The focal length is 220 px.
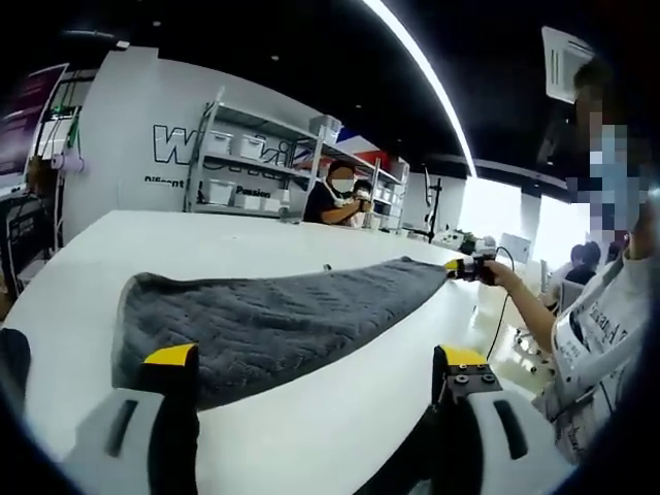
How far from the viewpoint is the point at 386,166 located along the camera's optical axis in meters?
5.15

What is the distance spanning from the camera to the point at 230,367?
0.12 metres

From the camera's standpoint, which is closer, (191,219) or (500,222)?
(191,219)

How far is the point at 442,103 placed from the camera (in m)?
2.03

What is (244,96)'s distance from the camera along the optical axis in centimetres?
234.2

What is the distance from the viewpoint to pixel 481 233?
4.57m

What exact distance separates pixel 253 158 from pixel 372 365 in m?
2.35

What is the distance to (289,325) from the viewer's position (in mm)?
200

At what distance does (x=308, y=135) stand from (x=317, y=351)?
2.98m

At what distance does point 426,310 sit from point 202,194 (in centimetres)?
247.1

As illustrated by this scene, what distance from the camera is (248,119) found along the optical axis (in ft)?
7.09

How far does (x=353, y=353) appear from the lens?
199mm

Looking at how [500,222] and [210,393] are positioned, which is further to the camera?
[500,222]

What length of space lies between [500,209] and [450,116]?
138.48 inches

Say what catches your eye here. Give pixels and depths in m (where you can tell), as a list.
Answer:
- person [334, 190]: 1.766 m
- white table [207, 232]
- grey towel [268, 319]: 0.201 m

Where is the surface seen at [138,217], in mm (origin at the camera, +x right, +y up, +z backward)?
(-731, 126, -628)

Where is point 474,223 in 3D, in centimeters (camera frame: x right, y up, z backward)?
(402.7, 67.3, -469.5)

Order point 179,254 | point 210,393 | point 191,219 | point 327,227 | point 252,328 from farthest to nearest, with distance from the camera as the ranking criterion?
point 327,227 > point 191,219 > point 179,254 > point 252,328 > point 210,393
